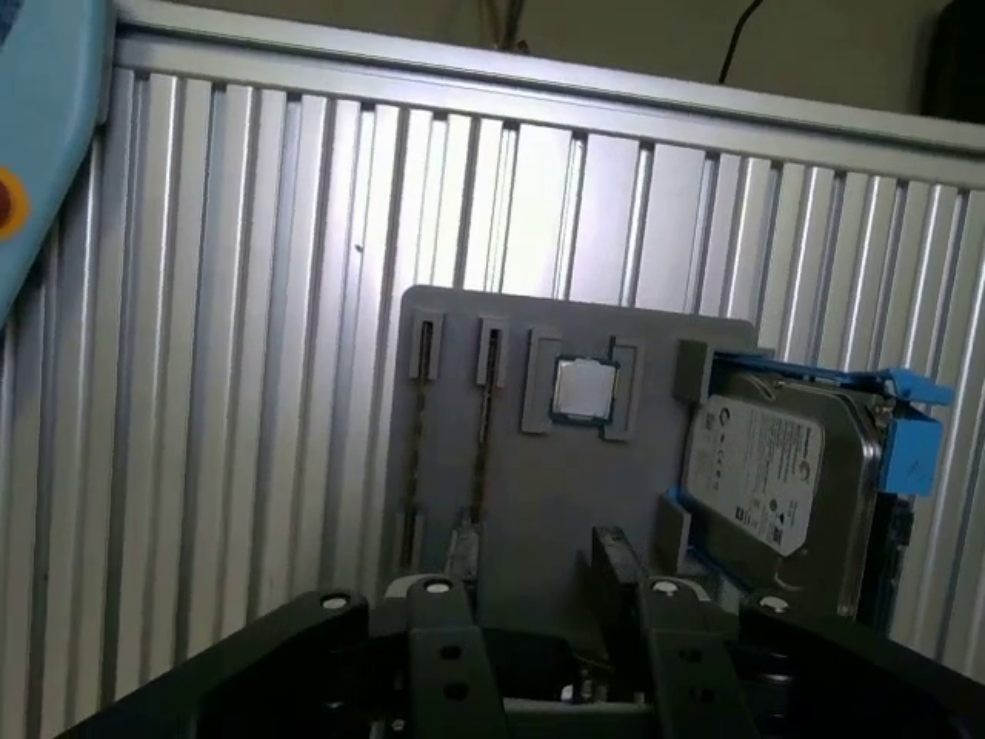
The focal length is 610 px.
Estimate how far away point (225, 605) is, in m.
0.35
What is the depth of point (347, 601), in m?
0.11
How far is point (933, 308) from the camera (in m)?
0.37
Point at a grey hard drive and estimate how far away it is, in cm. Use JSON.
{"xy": [781, 468], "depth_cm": 25.9}
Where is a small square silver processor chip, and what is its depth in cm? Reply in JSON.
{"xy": [587, 381], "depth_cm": 33.6}
